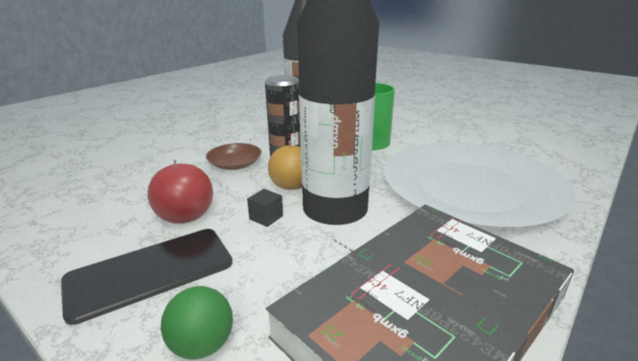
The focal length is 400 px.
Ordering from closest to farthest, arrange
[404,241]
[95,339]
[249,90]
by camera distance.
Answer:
1. [95,339]
2. [404,241]
3. [249,90]

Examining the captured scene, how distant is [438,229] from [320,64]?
8.43 inches

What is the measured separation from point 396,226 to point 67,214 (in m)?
0.425

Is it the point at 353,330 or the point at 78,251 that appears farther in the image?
the point at 78,251

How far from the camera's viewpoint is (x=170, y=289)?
395 millimetres

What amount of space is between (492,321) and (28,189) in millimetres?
632

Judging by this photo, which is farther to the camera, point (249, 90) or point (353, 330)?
point (249, 90)

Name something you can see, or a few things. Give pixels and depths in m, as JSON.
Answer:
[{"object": "phone", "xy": [141, 274], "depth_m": 0.405}, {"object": "can", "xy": [283, 111], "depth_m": 0.608}, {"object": "ball", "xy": [196, 323], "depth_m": 0.299}, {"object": "cube", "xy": [265, 207], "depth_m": 0.479}]

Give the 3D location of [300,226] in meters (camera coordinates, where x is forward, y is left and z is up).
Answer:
(0.494, 0.023, -0.057)

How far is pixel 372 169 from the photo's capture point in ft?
2.072

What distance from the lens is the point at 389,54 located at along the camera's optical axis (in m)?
1.469

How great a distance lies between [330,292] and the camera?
1.128 ft

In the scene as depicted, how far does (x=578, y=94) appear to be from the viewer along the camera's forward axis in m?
0.995

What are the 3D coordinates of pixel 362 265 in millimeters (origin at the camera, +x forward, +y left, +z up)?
(375, -41, -80)

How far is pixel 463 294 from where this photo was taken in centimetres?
34.0

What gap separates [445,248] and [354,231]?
0.395 feet

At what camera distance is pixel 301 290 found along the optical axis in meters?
0.346

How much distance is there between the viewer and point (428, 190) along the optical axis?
562 millimetres
